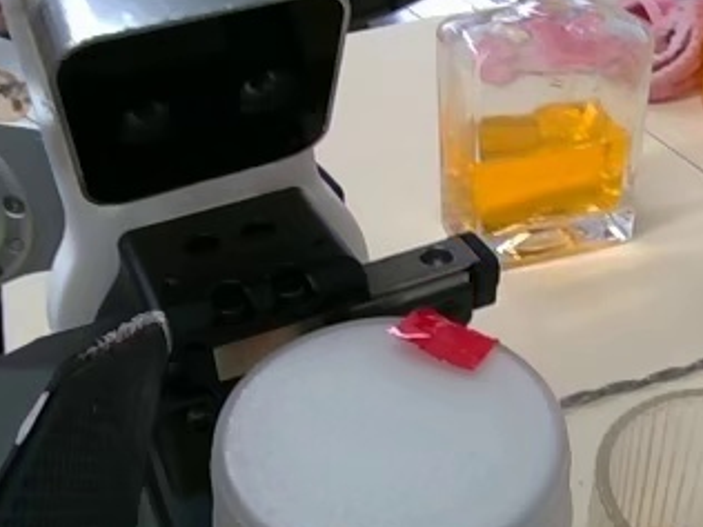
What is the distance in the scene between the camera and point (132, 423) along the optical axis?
0.288 ft

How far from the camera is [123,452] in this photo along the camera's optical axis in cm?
8.5

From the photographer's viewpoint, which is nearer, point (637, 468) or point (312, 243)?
point (312, 243)

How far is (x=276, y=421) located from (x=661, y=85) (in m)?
0.545

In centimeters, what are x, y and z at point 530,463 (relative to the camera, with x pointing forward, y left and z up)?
(9.1, -1.9, -2.1)

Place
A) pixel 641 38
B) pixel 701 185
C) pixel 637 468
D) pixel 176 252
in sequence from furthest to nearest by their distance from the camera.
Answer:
pixel 701 185
pixel 641 38
pixel 637 468
pixel 176 252

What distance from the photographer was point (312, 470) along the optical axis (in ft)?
0.303

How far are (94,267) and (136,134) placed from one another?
36 millimetres

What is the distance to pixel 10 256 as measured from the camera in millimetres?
232

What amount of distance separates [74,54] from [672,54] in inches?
21.25

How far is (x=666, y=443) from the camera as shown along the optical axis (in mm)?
238

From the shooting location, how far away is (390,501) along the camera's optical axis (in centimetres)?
8.8

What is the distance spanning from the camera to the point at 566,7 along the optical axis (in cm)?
41.7

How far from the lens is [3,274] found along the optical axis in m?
0.236

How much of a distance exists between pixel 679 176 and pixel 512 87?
16.1 cm

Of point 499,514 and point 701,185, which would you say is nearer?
point 499,514

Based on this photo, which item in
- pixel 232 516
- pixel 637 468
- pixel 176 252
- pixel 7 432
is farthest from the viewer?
pixel 637 468

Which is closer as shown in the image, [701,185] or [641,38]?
[641,38]

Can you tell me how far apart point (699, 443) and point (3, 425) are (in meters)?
0.217

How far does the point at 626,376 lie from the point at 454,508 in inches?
12.09

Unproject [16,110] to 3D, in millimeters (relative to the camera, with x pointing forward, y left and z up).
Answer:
(218, 82, 38)

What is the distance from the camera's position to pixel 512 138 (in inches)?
16.44

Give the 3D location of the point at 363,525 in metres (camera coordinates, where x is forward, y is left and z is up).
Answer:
(0.087, -0.001, -0.026)
